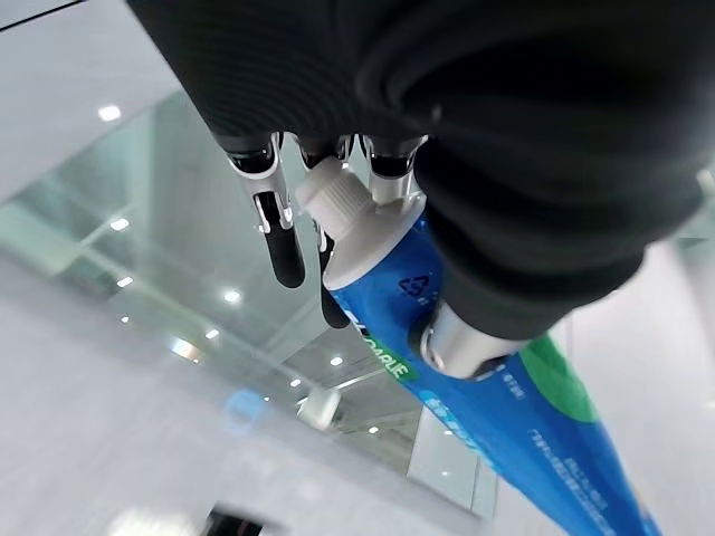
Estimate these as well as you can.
1. Which is closer: the spot at x=329, y=315, the spot at x=136, y=462?
The spot at x=329, y=315
2. How far does the spot at x=409, y=470 lie from the point of view of this shot (millimetres)? Roughly is fine.
~538 millimeters
3. Estimate depth: the spot at x=621, y=179. [millimetres] Roughly is fine.
~48 millimeters
4. Distance of the spot at x=36, y=162 from the lens (millimetres)? Roughly is fine.
~429 millimeters
5. Work out how far the spot at x=256, y=155 is from the camera's viewpoint. [millimetres] Roughly is fine.
~111 millimeters
6. The spot at x=53, y=491: more than 100 millimeters from the lens or not? Return a boolean.
True
